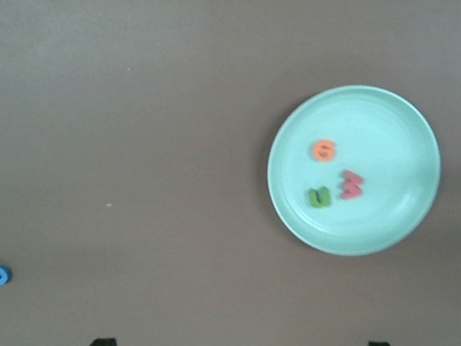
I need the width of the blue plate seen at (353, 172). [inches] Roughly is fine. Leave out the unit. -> 8
